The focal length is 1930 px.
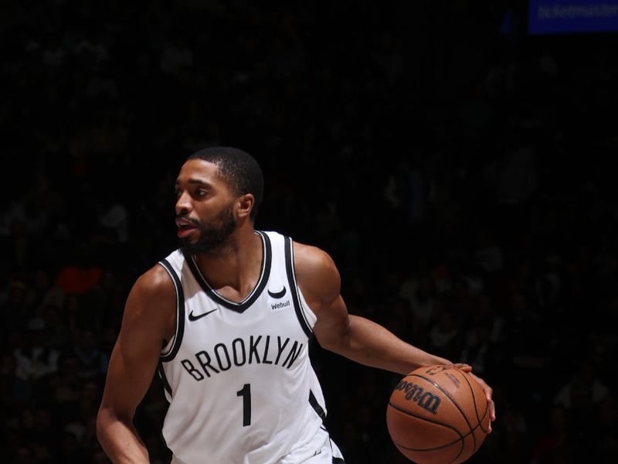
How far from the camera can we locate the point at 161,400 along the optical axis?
15656 millimetres

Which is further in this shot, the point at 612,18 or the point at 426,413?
the point at 612,18

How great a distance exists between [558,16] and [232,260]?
966cm

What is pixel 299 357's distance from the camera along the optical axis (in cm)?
696

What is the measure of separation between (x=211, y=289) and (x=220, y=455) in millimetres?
585

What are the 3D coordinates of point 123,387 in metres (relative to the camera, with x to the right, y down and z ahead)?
(-0.63, 0.53, 6.52)

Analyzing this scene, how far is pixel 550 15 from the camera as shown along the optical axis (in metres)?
16.0

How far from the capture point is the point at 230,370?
21.7 ft

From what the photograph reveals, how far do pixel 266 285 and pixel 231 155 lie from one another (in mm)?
485

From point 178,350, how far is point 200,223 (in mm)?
446

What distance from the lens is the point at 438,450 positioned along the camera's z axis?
23.1 feet

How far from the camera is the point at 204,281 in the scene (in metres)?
6.71

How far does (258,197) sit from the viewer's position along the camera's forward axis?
22.7 ft

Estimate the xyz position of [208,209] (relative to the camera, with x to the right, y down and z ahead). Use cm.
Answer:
(-34, -7, 655)

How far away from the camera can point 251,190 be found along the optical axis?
6.82 metres

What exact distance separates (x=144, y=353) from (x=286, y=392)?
2.15 feet

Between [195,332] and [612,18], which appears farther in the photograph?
[612,18]

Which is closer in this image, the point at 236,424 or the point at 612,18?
the point at 236,424

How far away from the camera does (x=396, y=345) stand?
7598mm

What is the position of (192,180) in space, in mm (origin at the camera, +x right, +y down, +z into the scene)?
(-394, -174, 6531)

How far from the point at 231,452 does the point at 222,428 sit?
10 centimetres
